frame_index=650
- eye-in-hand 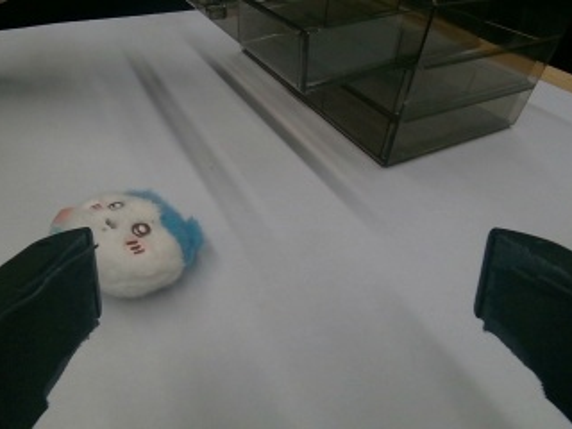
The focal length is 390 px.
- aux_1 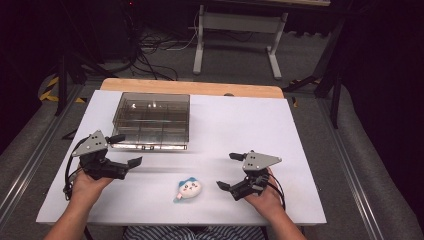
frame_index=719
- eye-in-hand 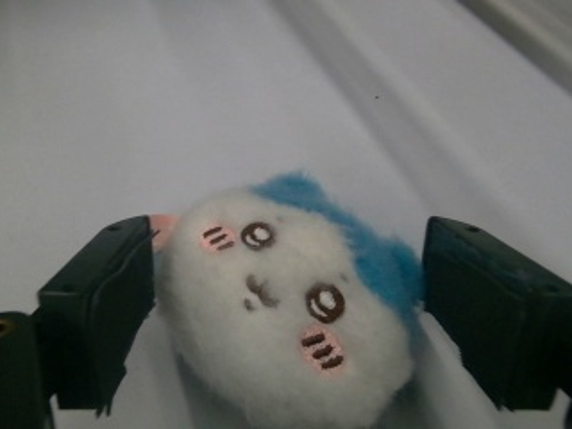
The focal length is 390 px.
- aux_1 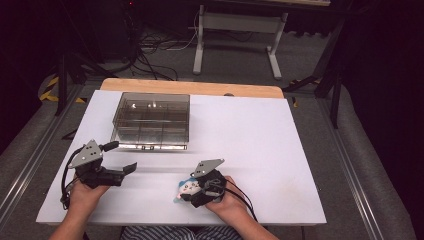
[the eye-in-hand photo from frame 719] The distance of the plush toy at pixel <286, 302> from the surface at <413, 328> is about thirty-one millimetres.
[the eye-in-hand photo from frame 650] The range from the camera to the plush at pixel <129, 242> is one hundred sixty-six millimetres.
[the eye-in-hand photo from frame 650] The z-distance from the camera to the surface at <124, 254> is one hundred sixty-two millimetres.
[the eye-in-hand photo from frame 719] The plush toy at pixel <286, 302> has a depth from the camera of eighty millimetres.
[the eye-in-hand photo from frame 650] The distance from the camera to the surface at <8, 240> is two hundred millimetres.
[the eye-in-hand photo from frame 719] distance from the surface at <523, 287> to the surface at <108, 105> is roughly one hundred fifty-four millimetres
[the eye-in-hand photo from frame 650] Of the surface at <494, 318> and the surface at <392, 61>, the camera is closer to the surface at <494, 318>.
